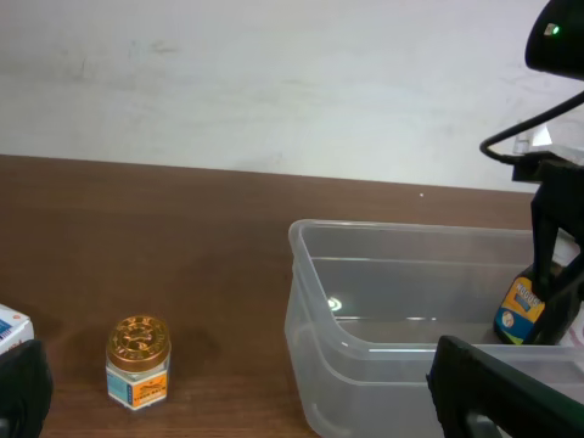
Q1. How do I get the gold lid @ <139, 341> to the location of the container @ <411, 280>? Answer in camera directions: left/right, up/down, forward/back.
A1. Right: 0.212 m, up: 0.022 m, forward: 0.101 m.

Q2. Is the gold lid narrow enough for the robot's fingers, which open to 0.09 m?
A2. Yes.

